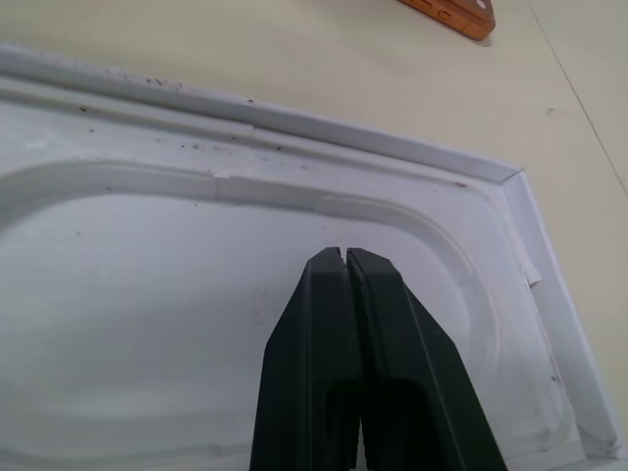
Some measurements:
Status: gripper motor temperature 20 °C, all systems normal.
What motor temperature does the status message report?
20 °C
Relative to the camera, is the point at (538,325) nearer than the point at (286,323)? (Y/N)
N
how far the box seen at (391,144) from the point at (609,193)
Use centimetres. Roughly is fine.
15
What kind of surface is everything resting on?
A plain cream-coloured surface
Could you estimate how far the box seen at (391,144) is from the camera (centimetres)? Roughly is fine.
12
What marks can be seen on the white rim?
Small dark specks
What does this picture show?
Dark gripper fingers are held over a white, shallow tray-like object with a raised rim, on a pale surface with part of an orange-brown object at the top edge.
